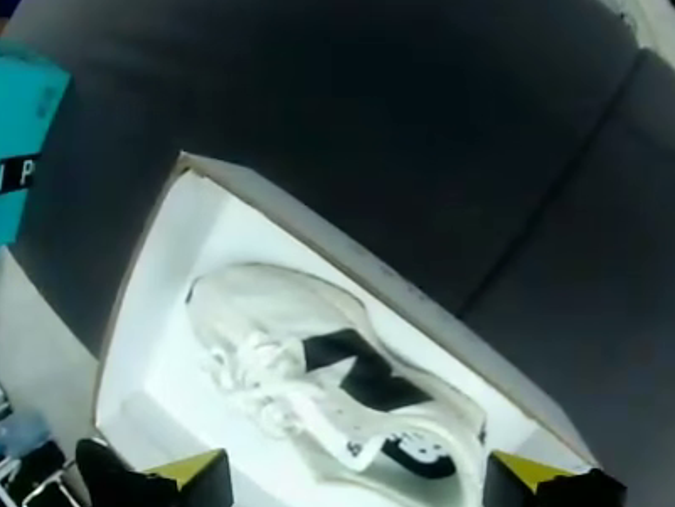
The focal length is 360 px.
The camera is separated from the surface at (382, 371) by 9.7 inches.
The camera is separated from the surface at (256, 275) by 11.0 inches.
The camera is separated from the surface at (595, 272) by 10.1 inches.
The camera is separated from the surface at (487, 34) by 10.3 inches.
The camera is separated from the surface at (147, 443) by 11.8 inches.
